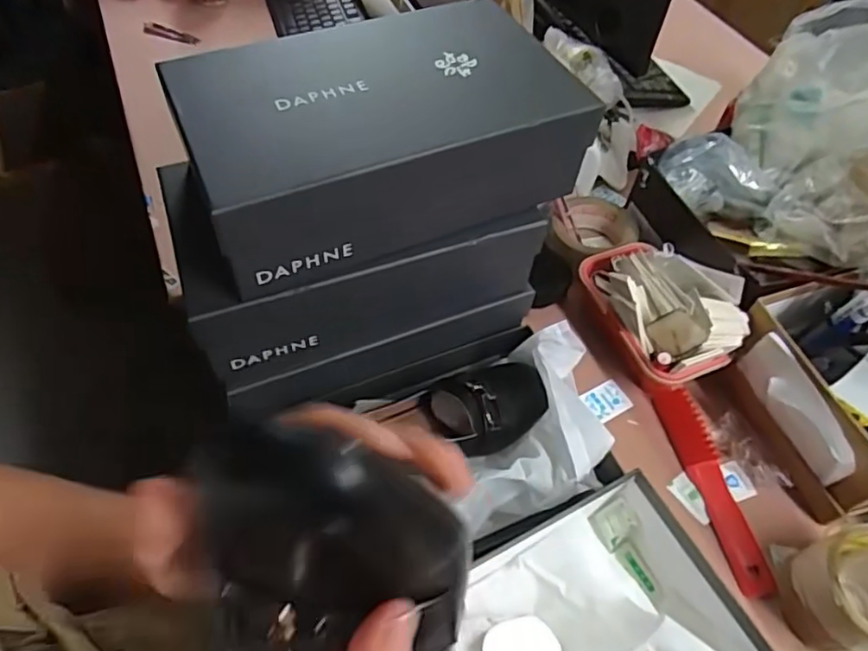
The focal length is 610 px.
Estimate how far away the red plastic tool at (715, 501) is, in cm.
57.3
